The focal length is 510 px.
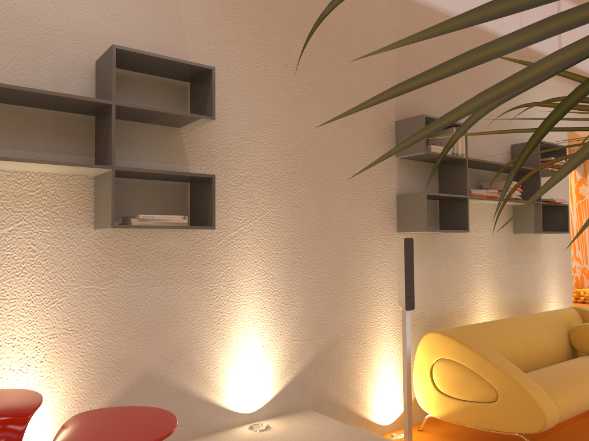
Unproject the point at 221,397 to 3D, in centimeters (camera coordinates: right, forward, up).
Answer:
(-39, 270, -94)

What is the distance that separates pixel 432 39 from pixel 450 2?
0.43 meters

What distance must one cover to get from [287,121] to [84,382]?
5.79 feet

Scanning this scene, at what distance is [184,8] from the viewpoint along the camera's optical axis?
8.74ft

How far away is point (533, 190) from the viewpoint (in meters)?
4.35

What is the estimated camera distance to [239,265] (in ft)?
9.19

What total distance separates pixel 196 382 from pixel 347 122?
185cm

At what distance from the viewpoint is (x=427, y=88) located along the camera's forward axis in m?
3.84

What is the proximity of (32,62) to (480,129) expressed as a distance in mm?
3358

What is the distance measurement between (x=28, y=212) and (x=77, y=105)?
0.51 meters

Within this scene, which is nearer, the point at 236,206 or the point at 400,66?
the point at 236,206

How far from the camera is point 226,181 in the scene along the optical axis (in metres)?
2.77

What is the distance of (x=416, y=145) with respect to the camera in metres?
3.46

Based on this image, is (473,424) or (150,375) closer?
(150,375)

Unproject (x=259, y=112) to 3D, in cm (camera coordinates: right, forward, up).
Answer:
(-20, 292, 62)

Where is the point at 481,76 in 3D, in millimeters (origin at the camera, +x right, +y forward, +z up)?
(1566, 4279, 1213)

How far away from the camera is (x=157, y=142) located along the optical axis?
2.54m

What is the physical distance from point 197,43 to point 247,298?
1399 millimetres

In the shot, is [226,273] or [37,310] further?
[226,273]

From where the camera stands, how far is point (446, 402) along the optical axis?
10.6ft

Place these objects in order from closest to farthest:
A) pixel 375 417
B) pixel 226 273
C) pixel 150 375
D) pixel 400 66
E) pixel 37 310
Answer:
1. pixel 37 310
2. pixel 150 375
3. pixel 226 273
4. pixel 375 417
5. pixel 400 66

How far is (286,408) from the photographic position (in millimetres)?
2951

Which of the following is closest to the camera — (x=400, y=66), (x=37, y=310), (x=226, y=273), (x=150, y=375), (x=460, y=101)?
(x=37, y=310)
